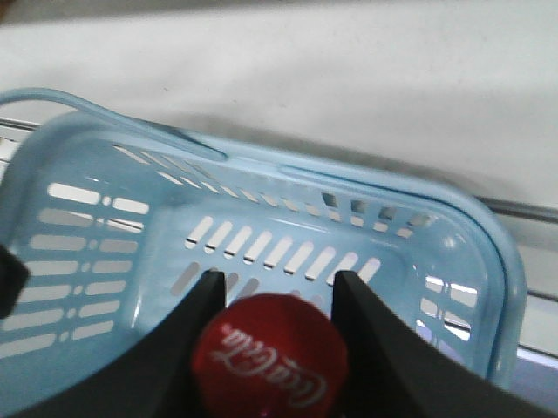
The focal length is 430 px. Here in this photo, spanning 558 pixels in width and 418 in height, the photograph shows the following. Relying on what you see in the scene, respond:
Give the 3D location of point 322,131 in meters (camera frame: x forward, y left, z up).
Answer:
(0.295, -0.029, 0.044)

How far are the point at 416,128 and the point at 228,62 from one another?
0.180m

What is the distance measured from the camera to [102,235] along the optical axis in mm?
314

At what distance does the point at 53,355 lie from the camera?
11.42 inches

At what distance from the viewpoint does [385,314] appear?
0.092 m

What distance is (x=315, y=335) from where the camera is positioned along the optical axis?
0.285 feet

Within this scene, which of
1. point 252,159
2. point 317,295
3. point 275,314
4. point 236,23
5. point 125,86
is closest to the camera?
point 275,314

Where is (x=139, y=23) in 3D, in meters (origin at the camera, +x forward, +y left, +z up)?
(0.435, 0.141, 0.174)

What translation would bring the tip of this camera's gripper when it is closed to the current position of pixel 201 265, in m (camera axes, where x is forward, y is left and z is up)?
(0.219, 0.061, -0.026)

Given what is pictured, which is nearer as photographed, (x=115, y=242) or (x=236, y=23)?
(x=115, y=242)

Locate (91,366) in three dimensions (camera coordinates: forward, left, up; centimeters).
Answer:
(32.1, 14.0, -12.8)

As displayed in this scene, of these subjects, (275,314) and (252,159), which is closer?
(275,314)

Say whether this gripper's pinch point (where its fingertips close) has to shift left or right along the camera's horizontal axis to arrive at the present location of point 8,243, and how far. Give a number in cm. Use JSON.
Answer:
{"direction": "left", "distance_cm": 15.2}

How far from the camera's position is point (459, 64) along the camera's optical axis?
0.871 ft

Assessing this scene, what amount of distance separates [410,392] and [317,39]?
0.304m

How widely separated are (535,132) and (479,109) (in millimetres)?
33

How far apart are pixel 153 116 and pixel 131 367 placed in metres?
0.341

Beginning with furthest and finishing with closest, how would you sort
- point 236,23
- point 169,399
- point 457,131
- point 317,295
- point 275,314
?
point 236,23, point 317,295, point 457,131, point 275,314, point 169,399

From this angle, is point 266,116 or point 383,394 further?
point 266,116

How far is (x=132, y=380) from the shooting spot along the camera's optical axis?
67mm

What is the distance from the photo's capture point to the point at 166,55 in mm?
409

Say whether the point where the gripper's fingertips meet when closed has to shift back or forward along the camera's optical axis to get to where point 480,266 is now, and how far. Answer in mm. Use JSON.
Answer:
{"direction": "forward", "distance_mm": 51}

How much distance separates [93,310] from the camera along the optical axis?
319 millimetres

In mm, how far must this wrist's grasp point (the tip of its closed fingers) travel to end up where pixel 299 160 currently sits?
85

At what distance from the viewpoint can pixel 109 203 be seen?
0.304 m

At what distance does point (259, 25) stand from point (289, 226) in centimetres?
17.7

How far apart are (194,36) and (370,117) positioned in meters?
0.208
